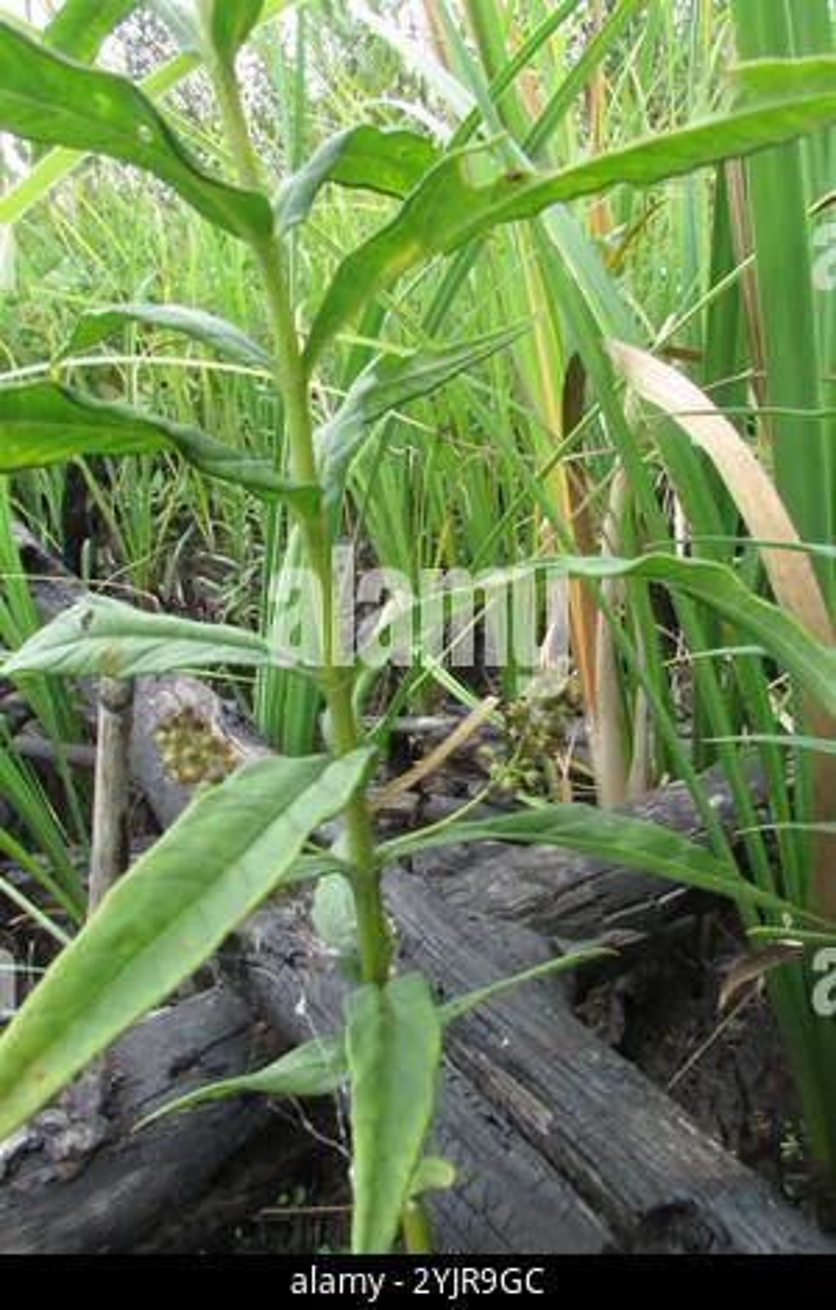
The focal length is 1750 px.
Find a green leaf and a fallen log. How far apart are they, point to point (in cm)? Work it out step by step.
Green leaf: at (388, 1099), depth ~ 54.8 cm
Fallen log: at (514, 1054), depth ~ 74.8 cm
Gap in the image plane ~ 6.0 cm
Depth gap = 74.8 - 54.8 = 20.0 cm
Total distance = sqrt(gap in the image plane**2 + depth gap**2) = sqrt(6.0**2 + 20.0**2) = 20.9 cm
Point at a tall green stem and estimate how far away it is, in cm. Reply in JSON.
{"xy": [310, 536], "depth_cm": 62.2}
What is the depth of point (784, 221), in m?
0.764
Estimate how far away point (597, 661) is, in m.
1.041
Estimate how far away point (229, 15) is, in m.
0.587
